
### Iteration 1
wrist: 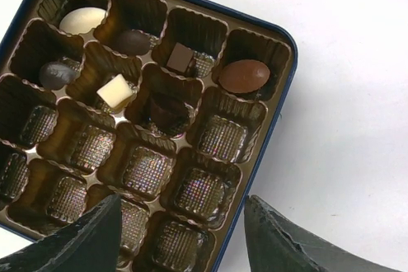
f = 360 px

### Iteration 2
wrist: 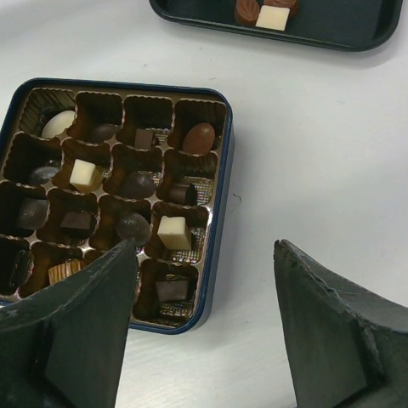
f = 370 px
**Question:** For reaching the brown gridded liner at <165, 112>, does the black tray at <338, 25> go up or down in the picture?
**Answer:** down

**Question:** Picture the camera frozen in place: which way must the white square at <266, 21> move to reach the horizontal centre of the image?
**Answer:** left

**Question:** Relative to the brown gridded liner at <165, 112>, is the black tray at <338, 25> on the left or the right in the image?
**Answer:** right

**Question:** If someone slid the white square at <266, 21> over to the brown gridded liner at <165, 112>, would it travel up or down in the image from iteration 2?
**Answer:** down

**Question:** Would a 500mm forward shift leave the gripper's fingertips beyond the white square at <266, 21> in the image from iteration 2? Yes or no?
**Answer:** yes

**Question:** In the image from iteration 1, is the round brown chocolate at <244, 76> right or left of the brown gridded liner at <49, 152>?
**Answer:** right

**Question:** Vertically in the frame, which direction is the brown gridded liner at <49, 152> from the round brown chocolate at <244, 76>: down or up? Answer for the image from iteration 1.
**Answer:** down

